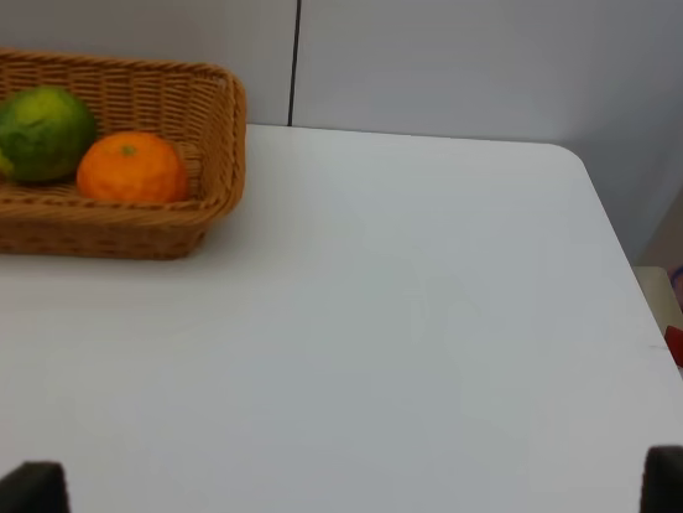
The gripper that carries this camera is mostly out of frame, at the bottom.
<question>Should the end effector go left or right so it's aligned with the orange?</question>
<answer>My answer: left.</answer>
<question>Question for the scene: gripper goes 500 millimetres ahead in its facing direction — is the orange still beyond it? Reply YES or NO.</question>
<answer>NO</answer>
